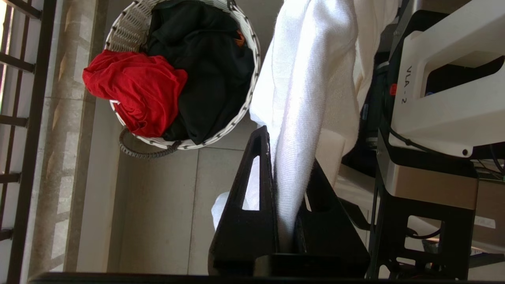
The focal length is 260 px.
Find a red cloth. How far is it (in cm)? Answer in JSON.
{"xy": [137, 90], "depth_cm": 56.7}
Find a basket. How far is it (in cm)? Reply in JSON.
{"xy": [130, 27], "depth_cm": 63.7}
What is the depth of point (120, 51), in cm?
63.9
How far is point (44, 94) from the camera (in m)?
0.65
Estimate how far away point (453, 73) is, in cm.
40.7
